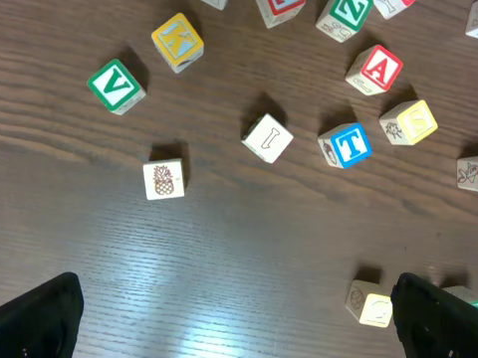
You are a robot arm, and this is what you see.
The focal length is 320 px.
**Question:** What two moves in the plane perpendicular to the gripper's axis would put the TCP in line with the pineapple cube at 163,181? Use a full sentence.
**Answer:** The gripper should go 0.057 metres to the left and 0.044 metres down.

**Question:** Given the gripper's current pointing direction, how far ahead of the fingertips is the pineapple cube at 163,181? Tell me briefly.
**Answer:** 0.163 metres in the pointing direction.

